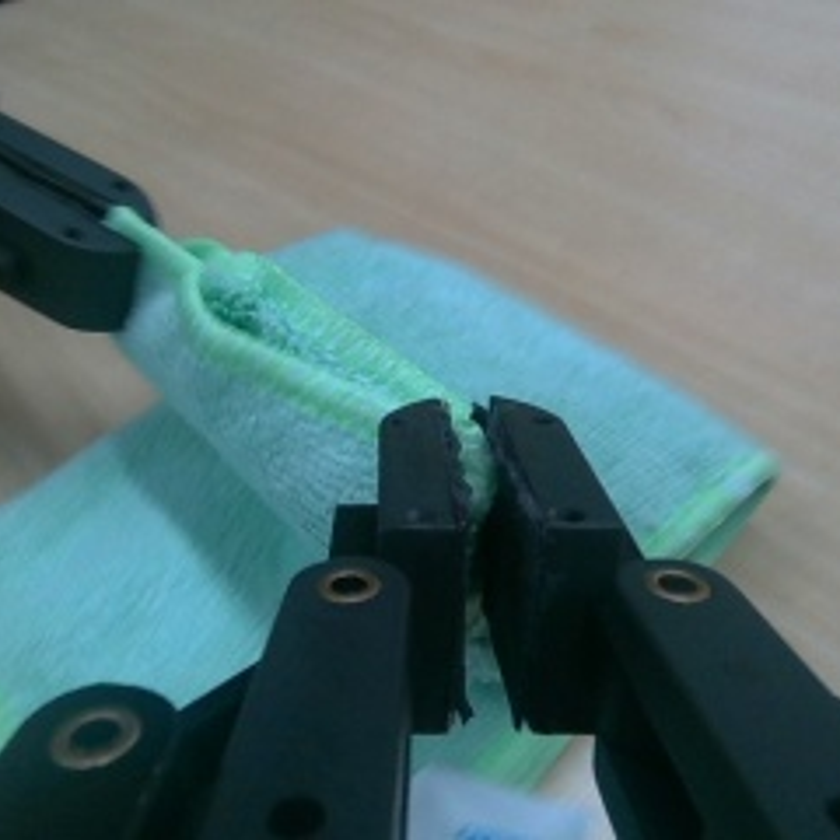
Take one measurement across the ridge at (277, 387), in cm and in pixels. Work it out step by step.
Physical size: about 2.9 cm
Endpoints: (225, 461), (333, 310)
Size in the image = sqrt((333 - 225)^2 + (461 - 310)^2) = 186 px
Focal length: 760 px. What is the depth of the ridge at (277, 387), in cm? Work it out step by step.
Depth = focal length * physical size / size in the image = 760 * 2.9 / 186 = 11.8 cm
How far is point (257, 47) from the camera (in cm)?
36.9
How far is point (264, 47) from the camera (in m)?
0.368
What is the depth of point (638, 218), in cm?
23.6
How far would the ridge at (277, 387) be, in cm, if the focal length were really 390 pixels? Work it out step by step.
Depth = focal length * physical size / size in the image = 390 * 2.9 / 186 = 6.1 cm
